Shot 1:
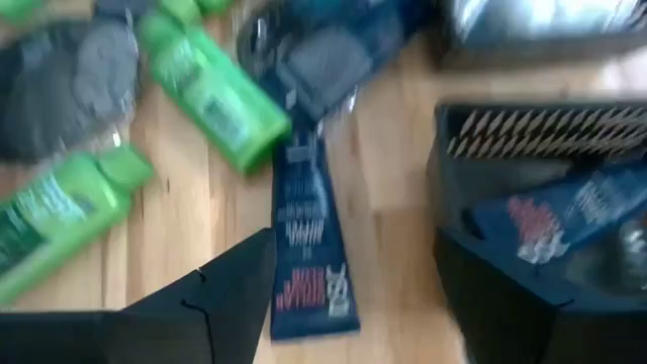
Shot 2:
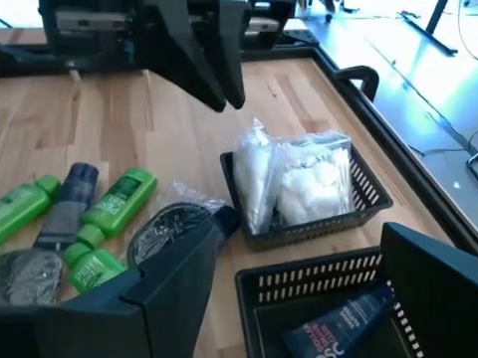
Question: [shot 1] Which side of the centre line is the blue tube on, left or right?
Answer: Right.

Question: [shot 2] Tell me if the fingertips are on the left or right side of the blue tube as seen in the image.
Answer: Left.

